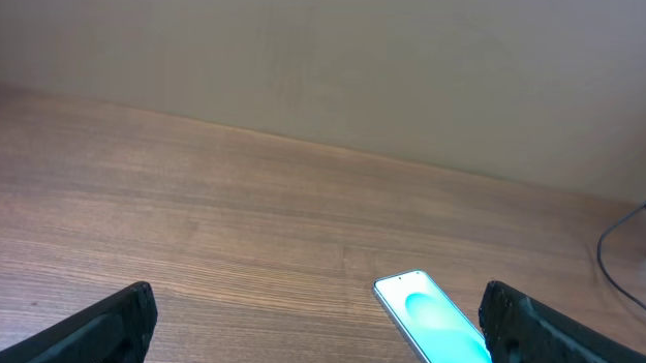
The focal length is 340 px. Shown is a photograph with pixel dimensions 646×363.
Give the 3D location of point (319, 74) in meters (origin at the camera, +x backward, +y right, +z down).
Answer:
(-0.564, -0.005, -0.179)

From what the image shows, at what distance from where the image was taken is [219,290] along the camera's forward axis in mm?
297

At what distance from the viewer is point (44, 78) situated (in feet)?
1.808

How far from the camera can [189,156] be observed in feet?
1.581

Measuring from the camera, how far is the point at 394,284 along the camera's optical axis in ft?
1.114

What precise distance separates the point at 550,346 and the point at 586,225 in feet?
2.136

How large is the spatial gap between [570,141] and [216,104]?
0.670 metres

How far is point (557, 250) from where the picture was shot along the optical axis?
482 millimetres

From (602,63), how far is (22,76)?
98.0 cm

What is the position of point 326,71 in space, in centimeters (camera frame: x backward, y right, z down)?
(-56.2, 0.5, -18.4)

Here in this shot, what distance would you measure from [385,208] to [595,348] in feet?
1.377

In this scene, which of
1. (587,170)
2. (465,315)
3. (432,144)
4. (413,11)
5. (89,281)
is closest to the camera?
(89,281)

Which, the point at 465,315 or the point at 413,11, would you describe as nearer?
the point at 465,315

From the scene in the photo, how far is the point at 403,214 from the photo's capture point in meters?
0.474

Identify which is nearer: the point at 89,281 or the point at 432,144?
the point at 89,281

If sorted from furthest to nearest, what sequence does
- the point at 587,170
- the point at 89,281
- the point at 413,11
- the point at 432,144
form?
the point at 587,170 > the point at 432,144 > the point at 413,11 > the point at 89,281

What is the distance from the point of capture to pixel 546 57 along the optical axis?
562mm

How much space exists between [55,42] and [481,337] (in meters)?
0.712

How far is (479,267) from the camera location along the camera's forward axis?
1.343 feet

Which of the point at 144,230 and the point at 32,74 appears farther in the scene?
the point at 32,74

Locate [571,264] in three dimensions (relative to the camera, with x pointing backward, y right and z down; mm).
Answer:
(-461, 343, 114)

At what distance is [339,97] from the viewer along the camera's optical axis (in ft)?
1.919

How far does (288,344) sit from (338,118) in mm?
420
